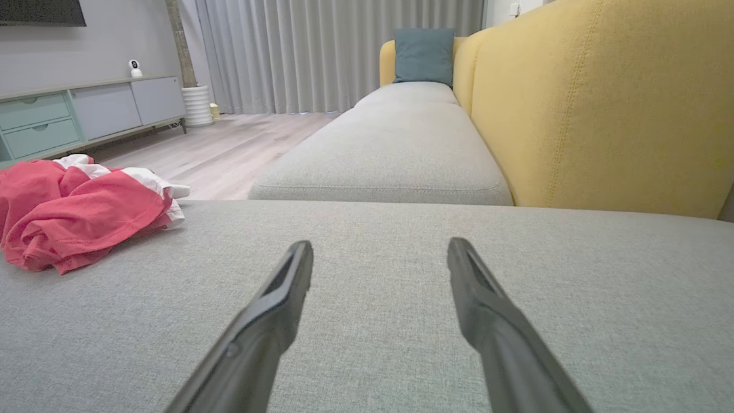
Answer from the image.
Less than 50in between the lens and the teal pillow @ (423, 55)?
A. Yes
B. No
B
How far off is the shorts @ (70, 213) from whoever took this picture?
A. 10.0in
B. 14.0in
B
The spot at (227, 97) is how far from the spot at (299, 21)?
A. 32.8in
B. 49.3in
B
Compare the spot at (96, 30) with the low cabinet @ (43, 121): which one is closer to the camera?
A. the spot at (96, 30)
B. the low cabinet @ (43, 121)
B
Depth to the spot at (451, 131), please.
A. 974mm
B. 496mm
A
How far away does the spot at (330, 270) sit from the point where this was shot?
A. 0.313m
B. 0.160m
A
